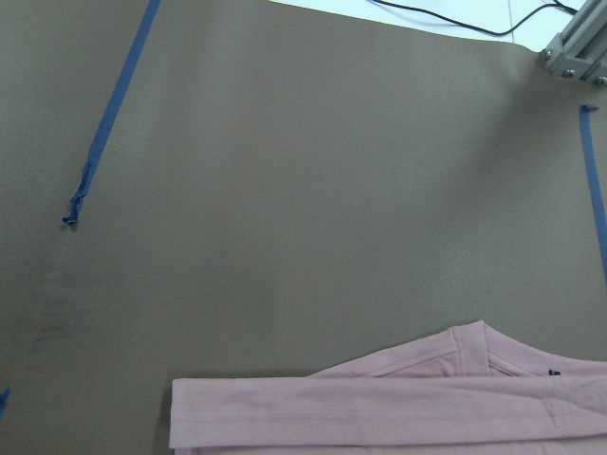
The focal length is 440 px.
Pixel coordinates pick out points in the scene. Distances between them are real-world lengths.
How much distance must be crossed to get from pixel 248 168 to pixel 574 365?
0.889ft

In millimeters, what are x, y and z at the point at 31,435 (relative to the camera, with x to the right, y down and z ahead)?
(-154, 117, 248)

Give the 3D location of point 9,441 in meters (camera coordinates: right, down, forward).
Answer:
(-0.166, 0.119, 0.246)

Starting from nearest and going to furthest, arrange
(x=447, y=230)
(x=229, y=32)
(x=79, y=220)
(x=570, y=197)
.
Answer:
1. (x=79, y=220)
2. (x=447, y=230)
3. (x=570, y=197)
4. (x=229, y=32)

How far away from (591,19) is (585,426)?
1.038 feet

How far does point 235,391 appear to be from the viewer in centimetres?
27.0

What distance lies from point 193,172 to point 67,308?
0.126m

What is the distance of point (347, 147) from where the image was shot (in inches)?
14.08

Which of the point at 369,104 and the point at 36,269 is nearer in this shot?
the point at 36,269

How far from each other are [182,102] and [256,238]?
133mm

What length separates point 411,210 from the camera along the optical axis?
1.115ft

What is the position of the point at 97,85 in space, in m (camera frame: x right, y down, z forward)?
(-0.166, -0.116, 0.353)

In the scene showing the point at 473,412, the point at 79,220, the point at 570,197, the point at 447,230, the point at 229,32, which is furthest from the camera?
the point at 229,32

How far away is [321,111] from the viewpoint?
369mm

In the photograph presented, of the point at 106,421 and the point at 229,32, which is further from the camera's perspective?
the point at 229,32

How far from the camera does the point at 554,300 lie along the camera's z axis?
1.059 ft

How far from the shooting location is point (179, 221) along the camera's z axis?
0.314 meters

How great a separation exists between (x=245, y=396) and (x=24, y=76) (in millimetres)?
302

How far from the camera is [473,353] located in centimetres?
29.9

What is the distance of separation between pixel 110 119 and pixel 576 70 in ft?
1.347

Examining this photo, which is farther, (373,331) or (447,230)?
(447,230)

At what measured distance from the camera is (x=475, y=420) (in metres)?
0.280

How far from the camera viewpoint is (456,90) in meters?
0.397
